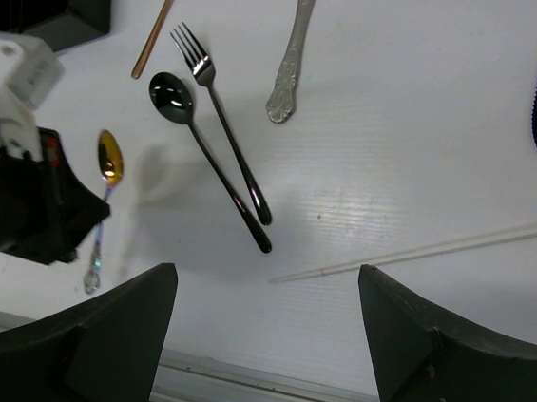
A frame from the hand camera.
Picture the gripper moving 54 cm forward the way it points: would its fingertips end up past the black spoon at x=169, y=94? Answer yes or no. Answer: yes
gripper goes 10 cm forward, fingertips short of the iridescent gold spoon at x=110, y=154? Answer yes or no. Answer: yes
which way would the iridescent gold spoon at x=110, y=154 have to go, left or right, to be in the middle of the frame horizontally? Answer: right
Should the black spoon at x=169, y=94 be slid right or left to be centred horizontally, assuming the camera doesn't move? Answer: right
